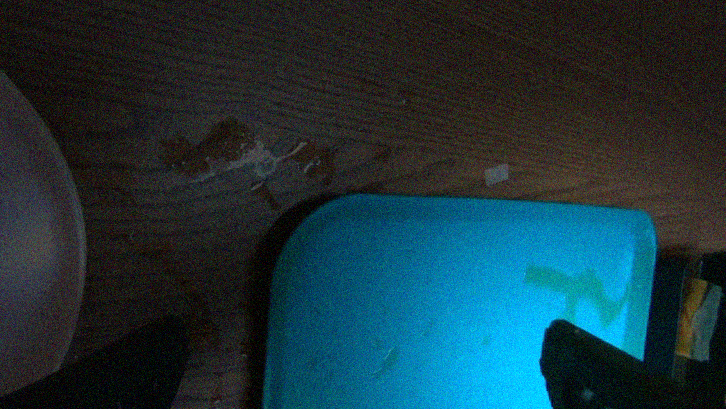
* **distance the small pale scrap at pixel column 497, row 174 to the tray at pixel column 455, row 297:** 3.8 inches
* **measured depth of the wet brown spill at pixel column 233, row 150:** 6.9 inches
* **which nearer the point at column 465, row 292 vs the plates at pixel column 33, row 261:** The plates at pixel column 33, row 261
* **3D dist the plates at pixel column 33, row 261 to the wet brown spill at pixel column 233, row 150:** 3.4 inches
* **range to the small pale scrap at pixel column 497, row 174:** 10.8 inches
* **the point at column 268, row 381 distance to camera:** 7.3 inches
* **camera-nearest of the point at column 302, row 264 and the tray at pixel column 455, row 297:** The point at column 302, row 264
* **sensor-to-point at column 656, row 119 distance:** 15.9 inches
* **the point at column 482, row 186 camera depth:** 10.5 inches
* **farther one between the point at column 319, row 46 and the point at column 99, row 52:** The point at column 319, row 46
